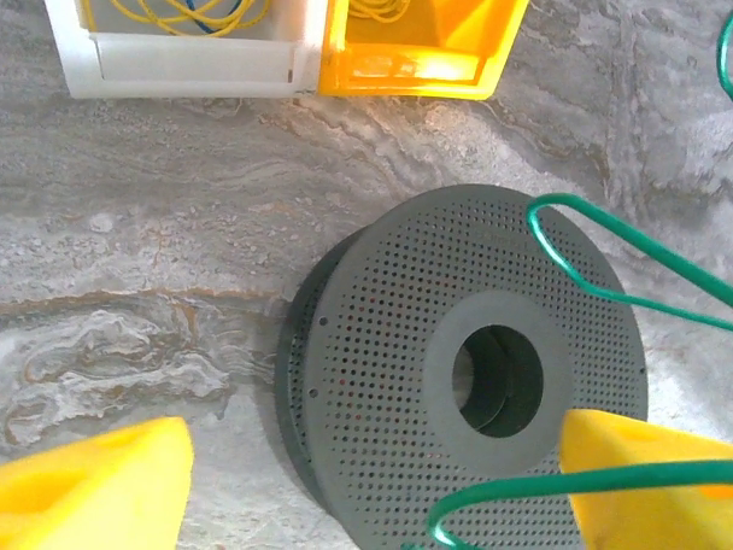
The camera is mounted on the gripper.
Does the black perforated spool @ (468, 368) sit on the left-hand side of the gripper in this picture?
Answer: no
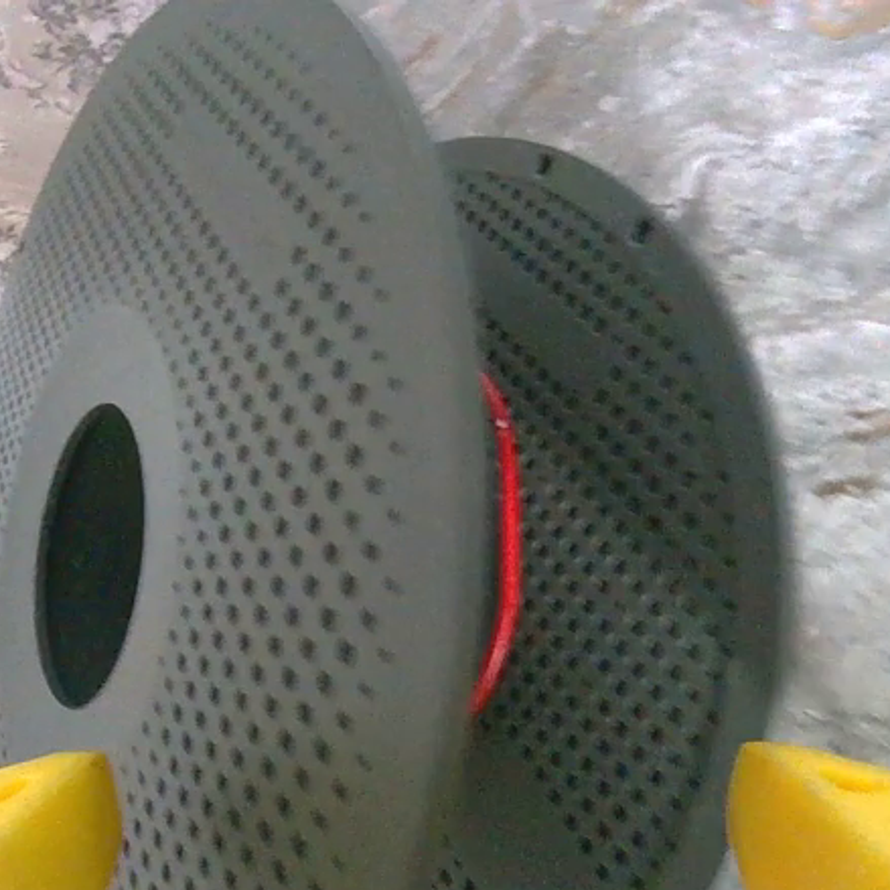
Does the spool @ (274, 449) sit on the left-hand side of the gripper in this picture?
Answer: yes
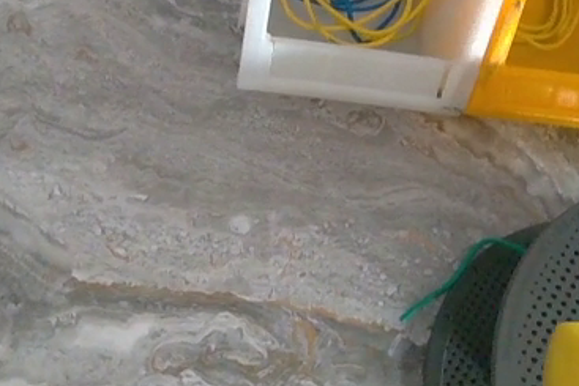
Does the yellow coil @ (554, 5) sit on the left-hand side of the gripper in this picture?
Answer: no
